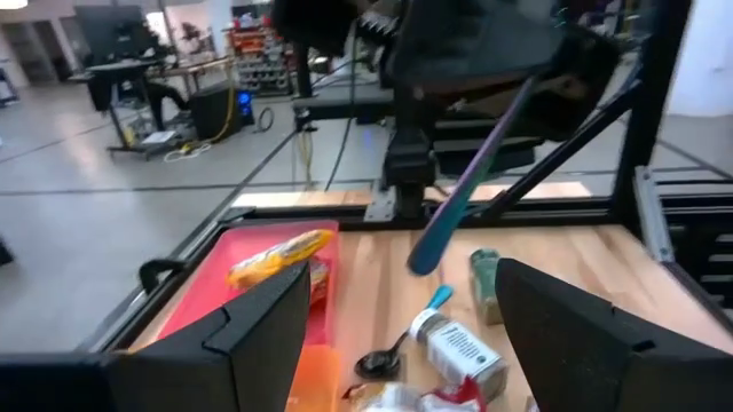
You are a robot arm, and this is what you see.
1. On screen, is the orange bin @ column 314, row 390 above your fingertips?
No.
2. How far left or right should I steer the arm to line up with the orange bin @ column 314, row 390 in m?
The lateral move that lines the hand up with the orange bin @ column 314, row 390 is 0.069 m left.
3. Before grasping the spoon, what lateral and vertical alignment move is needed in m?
For a straight-on approach to the spoon, shift the end effector 0.001 m left and 0.244 m down.
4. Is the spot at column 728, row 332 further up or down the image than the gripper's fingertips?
The spot at column 728, row 332 is further down in the image.
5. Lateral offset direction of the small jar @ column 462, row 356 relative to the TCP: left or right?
To grasp the small jar @ column 462, row 356, the jaws have to slide right.
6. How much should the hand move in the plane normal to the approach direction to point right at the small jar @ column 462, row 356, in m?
The alignment correction needed for the small jar @ column 462, row 356 in the end effector's frame is 0.082 m right and 0.211 m down.
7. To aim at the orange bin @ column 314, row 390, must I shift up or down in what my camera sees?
Pointing the TCP at the orange bin @ column 314, row 390 means moving it in the image down.
